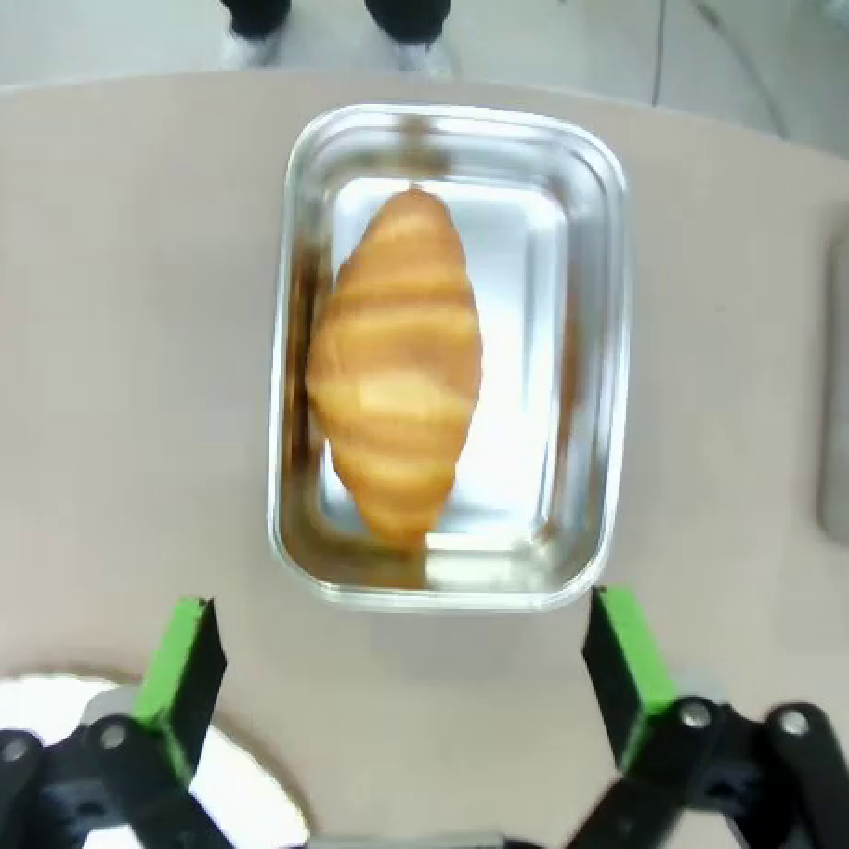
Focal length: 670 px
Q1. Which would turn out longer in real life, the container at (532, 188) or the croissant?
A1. The container

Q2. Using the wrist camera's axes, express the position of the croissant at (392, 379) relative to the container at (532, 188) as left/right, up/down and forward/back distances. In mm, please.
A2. 63 mm to the left, 87 mm down, 34 mm back

